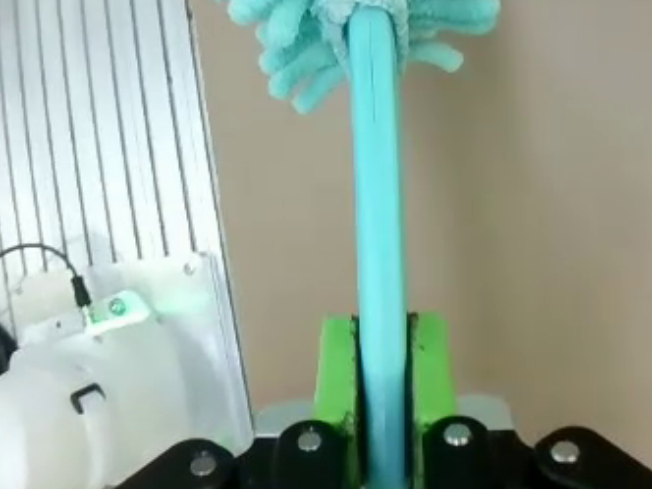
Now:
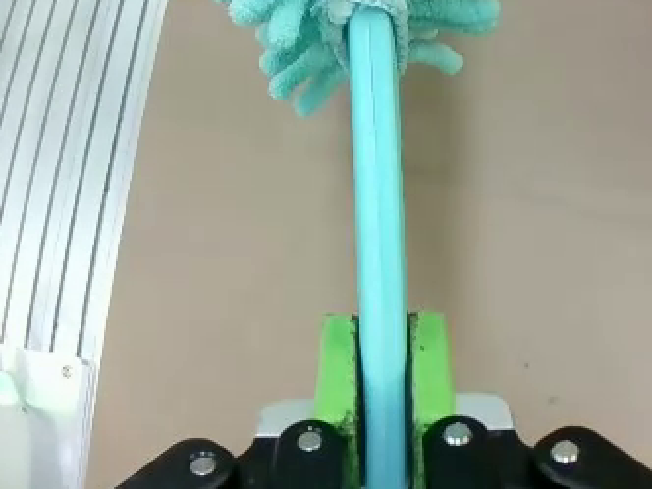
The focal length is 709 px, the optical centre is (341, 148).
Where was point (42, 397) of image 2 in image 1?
[172, 302]
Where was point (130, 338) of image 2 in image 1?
[250, 226]
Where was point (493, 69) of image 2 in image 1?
out of view
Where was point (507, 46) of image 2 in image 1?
out of view
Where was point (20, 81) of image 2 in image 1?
[45, 0]
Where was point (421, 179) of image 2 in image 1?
out of view
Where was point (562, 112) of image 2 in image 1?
out of view
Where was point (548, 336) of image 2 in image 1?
out of view
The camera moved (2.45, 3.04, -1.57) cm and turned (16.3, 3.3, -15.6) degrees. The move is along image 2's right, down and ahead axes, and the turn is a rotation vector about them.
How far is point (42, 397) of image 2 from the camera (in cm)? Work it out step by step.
In image 1: (172, 302)
Lens distortion: too large to triangulate
Estimated depth ≈ 57.7 cm
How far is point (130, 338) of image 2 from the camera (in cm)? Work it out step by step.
In image 1: (250, 226)
Lens distortion: too large to triangulate
Estimated depth ≈ 44.8 cm
